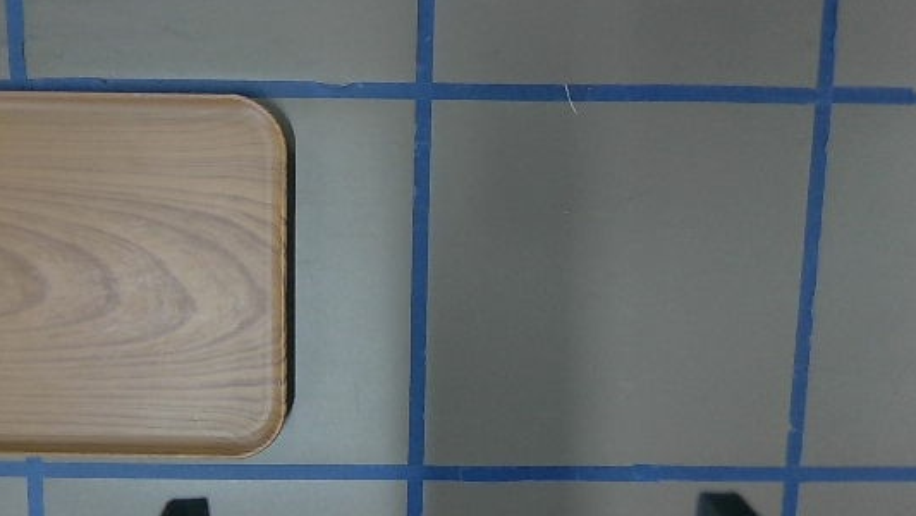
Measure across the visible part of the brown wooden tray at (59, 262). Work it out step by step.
True span ≈ 22.4 cm
Edge pixels: (56, 451), (61, 93)
Span in pixels = √((61 − 56)² + (451 − 93)²) = 358 px
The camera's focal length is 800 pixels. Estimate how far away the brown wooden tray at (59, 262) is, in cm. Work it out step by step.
Distance = focal length × true span / span in pixels = 800 × 22.4 / 358 = 50.1 cm
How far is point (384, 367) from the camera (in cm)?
50.1
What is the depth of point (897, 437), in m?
0.51
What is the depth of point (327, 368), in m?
0.50
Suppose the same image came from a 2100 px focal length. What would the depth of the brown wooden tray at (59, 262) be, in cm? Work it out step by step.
Distance = focal length × true span / span in pixels = 2100 × 22.4 / 358 = 131.4 cm
